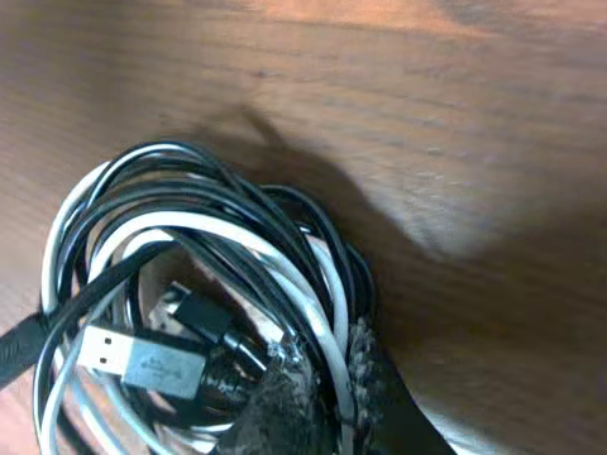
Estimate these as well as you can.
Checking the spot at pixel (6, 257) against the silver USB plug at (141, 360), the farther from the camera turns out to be the spot at pixel (6, 257).
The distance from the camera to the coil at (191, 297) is 12 cm.
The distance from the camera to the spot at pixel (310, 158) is 11 cm.
